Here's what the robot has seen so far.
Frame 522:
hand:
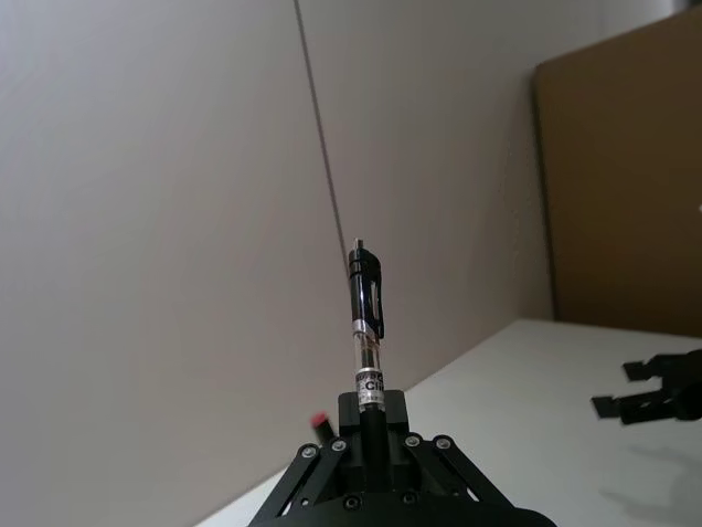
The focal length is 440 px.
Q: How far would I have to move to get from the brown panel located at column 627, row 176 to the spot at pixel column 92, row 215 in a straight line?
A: ~79.7 cm
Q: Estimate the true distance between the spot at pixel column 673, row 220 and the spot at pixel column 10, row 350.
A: ~88.8 cm
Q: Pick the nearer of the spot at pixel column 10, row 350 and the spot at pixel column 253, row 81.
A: The spot at pixel column 10, row 350
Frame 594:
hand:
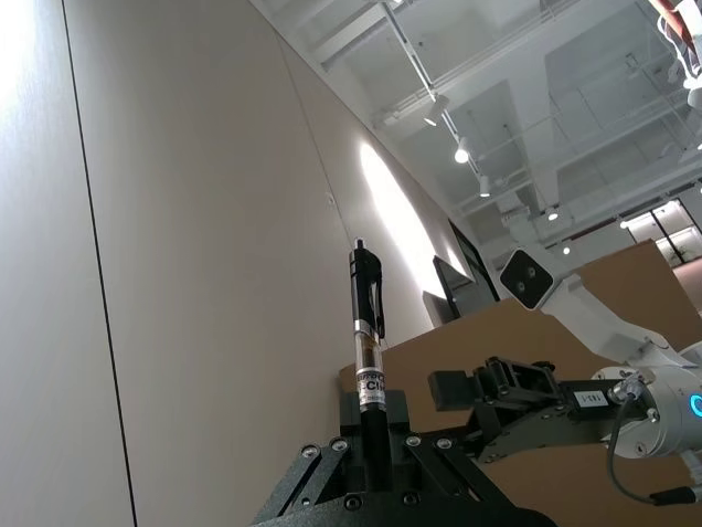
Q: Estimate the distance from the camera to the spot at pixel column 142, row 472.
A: ~10.8 cm
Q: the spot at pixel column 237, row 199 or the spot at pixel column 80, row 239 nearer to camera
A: The spot at pixel column 80, row 239
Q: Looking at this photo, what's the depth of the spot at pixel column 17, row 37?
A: ~13.7 cm
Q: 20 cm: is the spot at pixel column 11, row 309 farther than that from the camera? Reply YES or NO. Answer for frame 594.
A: NO
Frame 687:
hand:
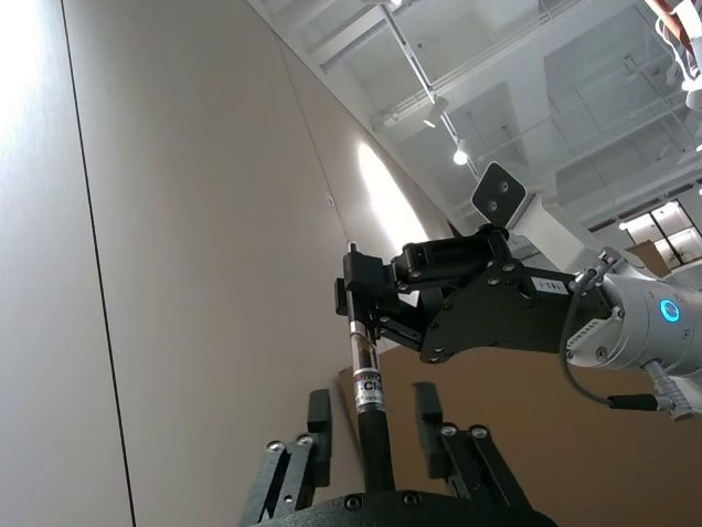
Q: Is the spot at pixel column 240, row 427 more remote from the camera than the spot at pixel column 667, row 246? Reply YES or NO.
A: NO
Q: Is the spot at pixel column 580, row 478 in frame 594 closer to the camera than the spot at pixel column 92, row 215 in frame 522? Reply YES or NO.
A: YES
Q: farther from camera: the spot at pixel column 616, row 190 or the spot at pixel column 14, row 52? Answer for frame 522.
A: The spot at pixel column 616, row 190
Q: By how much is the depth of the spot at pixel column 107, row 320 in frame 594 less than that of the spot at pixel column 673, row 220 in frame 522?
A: 58.6 cm
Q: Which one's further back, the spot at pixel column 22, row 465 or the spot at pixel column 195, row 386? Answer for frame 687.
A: The spot at pixel column 195, row 386
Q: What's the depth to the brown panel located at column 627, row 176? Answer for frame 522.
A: ~74.2 cm
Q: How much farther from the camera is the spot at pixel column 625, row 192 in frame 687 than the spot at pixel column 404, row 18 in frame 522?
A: 88.1 cm
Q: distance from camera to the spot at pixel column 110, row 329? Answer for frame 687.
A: ~11.9 cm
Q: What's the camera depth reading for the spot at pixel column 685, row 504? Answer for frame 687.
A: ~15.3 cm
